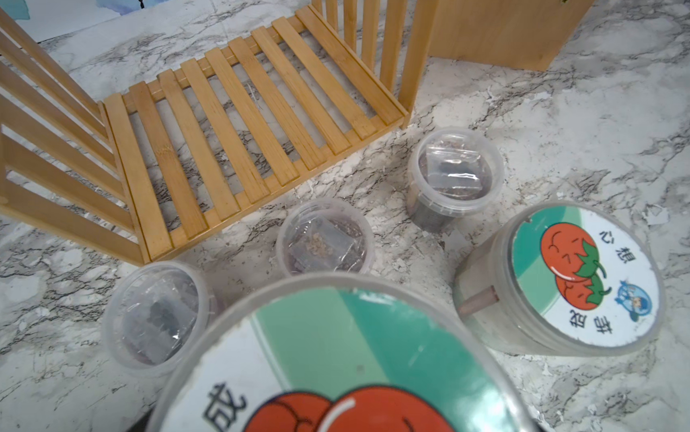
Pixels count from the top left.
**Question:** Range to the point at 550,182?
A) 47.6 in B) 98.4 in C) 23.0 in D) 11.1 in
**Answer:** D

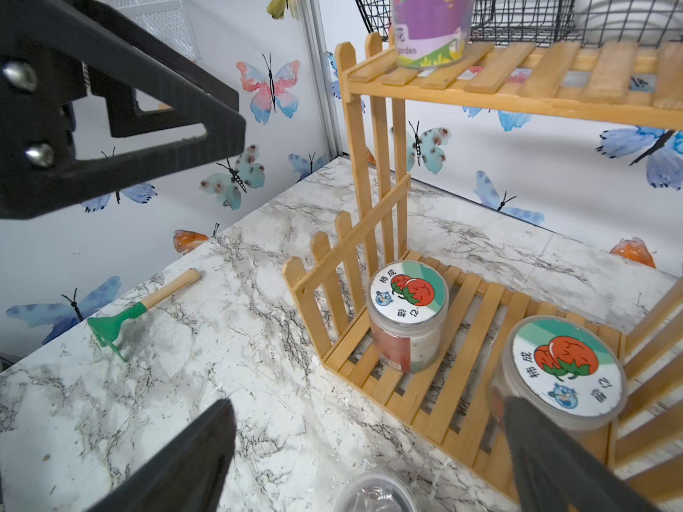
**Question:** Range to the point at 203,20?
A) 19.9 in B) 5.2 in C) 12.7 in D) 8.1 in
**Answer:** A

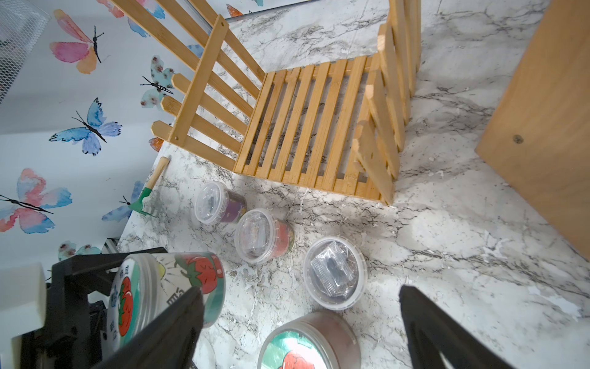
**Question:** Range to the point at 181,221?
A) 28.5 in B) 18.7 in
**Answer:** B

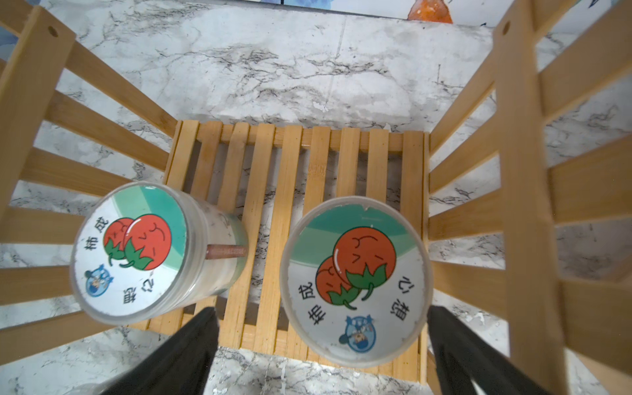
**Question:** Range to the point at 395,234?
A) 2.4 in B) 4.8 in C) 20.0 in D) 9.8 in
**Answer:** B

